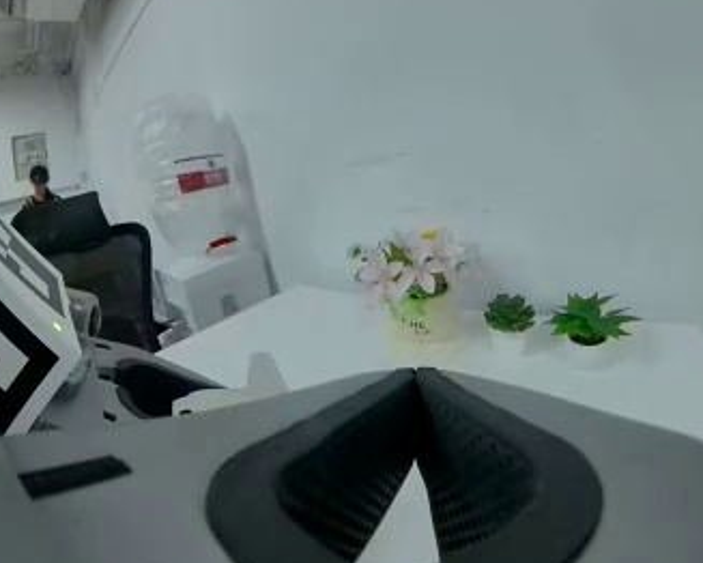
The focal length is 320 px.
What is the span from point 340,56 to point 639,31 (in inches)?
23.50

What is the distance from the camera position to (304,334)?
2.161 feet

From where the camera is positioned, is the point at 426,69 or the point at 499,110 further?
the point at 426,69

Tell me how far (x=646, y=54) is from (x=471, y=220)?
409 mm

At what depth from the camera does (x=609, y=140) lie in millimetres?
360

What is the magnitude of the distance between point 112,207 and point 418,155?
9.490 ft

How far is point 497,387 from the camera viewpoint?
0.096 m

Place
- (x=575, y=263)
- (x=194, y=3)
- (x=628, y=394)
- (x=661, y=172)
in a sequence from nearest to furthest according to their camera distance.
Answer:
(x=628, y=394)
(x=661, y=172)
(x=575, y=263)
(x=194, y=3)

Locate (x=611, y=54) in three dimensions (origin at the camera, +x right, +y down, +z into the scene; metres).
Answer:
(0.377, -0.323, 0.303)

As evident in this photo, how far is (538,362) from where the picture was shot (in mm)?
411

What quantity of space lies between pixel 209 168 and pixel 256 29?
442mm

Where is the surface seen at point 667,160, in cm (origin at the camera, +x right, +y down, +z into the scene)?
(45.7, -15.7, 31.2)

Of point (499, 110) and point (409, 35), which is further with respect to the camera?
point (409, 35)

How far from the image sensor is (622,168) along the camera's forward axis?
1.191 feet

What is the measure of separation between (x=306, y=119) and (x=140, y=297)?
806mm

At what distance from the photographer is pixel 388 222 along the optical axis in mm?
701

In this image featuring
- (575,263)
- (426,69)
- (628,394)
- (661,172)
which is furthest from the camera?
(426,69)

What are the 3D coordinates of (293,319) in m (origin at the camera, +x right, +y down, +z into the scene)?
(-0.128, 0.084, 0.735)

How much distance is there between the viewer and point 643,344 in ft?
1.163

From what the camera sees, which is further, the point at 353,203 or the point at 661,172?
the point at 353,203

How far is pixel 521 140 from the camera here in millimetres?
452

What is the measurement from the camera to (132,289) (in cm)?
103.9

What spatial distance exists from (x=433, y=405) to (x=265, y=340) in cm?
59.8
